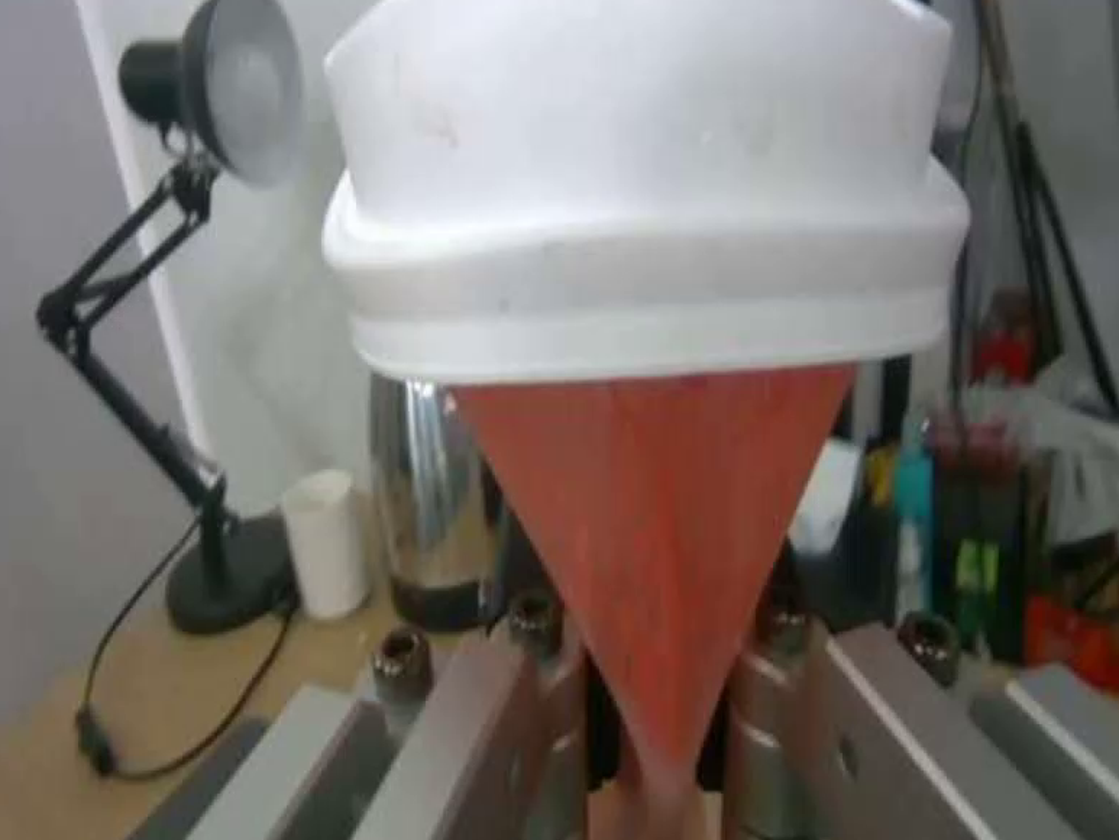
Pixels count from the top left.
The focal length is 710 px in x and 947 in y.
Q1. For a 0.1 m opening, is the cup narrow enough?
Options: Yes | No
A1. Yes

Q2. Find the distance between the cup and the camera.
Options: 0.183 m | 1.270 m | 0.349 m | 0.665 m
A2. 0.665 m

